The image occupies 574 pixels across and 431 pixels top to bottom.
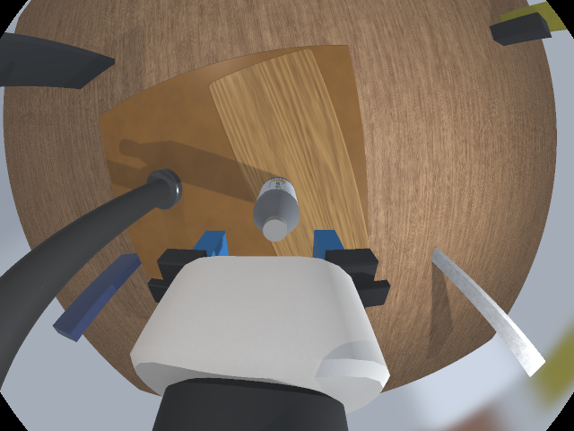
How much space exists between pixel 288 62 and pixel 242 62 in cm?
8.9

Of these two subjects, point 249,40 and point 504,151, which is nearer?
point 249,40

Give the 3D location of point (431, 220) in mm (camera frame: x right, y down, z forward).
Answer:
(1237, 42, 1496)

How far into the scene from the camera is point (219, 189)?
41.9cm

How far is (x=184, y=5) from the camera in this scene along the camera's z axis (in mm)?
848

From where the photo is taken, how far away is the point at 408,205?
1.443 meters

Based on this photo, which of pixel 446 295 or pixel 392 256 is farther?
pixel 446 295

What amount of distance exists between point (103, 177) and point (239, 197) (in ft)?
5.692

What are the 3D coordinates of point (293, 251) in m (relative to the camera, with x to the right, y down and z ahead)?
(0.015, 0.083, 0.473)

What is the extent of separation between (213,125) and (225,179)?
114mm

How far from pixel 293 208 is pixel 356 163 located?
19.9cm

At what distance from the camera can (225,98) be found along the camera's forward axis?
13.86 inches

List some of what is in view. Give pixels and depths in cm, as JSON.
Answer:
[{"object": "bottle", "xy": [276, 209], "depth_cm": 27.6}]

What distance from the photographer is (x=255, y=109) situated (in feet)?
1.192

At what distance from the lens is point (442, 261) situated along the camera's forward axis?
4.803 ft

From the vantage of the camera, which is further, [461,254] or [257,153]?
[461,254]

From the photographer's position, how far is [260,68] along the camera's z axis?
0.333m

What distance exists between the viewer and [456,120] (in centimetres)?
119.0
